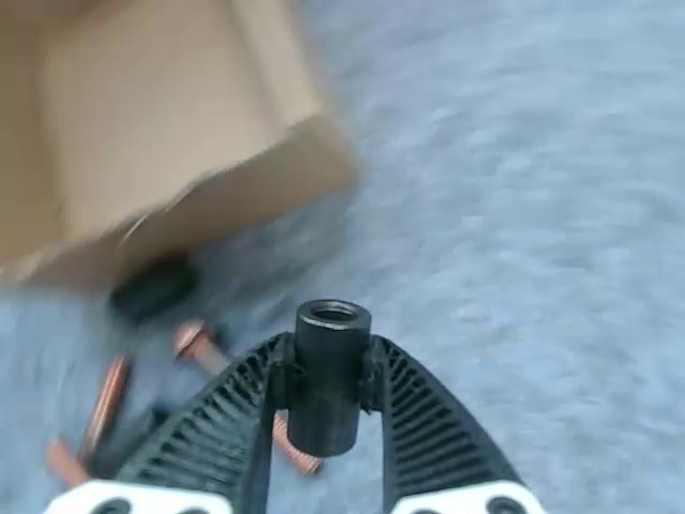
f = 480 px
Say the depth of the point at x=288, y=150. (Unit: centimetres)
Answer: about 15.0 cm
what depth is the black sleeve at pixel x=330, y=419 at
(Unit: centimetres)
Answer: about 11.8 cm
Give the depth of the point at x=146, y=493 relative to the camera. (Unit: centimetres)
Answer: about 7.3 cm
